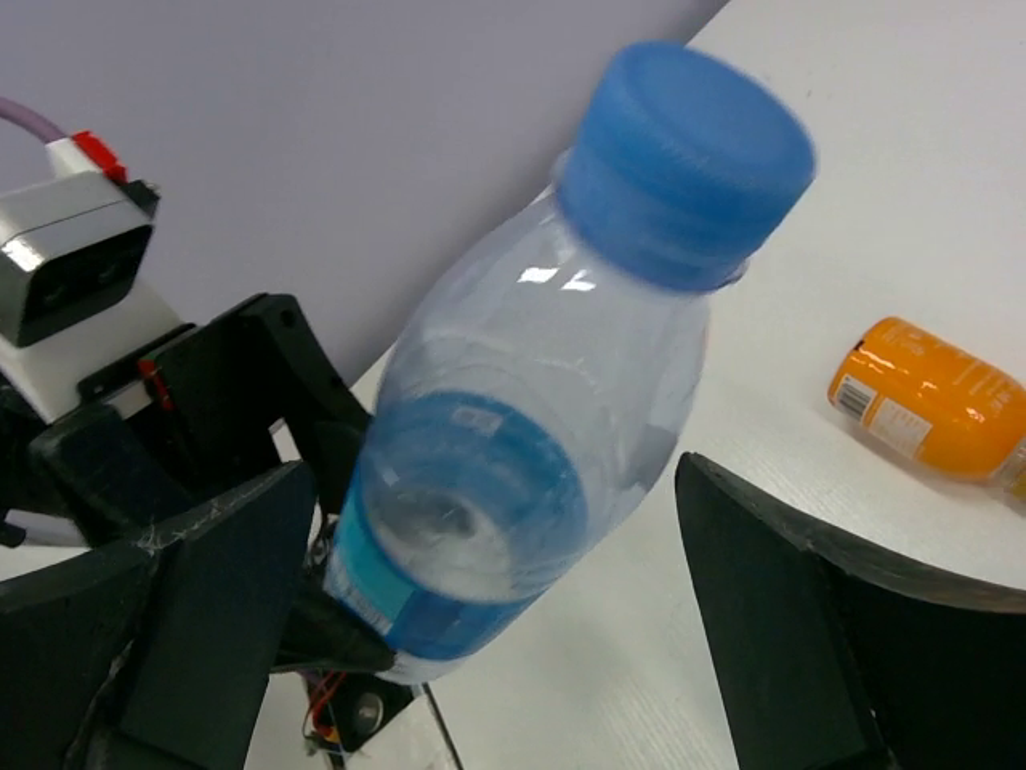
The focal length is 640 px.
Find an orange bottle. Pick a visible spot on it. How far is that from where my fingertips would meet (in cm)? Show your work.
Where the fingertips would meet: pixel (493, 471), depth: about 14.9 cm
Orange bottle: pixel (938, 401), depth: about 32.3 cm
Ahead = object depth - fingertip depth = 32.3 - 14.9 = 17.4 cm
Right of the fingertips: about 22.3 cm
Down from the fingertips: about -1.3 cm
Total distance = sqrt(ahead^2 + right^2 + down^2) = sqrt(17.4^2 + 22.3^2 + (-1.3)^2) = 28.3 cm
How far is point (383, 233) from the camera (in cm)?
67.2
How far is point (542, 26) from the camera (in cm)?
62.0
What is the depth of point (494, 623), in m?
0.191
